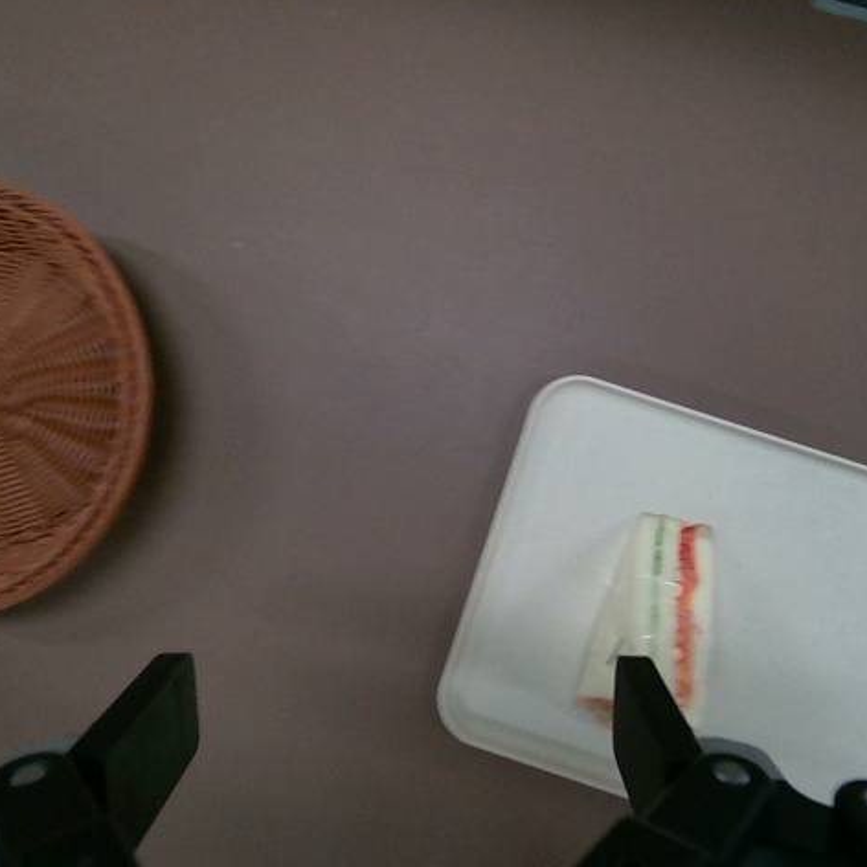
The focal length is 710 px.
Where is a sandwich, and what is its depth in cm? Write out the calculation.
Pixel: (665, 612)
Edge pixels: (595, 615), (708, 628)
Apparent size = √((708 - 595)² + (628 - 615)²) = 114 px
Physical size ≈ 7.5 cm
Distance from the camera = focal length · physical size / apparent size = 710 · 7.5 / 114 = 46.7 cm
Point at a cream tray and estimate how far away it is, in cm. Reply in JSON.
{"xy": [864, 574], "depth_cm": 48.1}
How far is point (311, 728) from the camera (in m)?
0.504
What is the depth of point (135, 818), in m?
0.121
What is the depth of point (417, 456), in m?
0.505
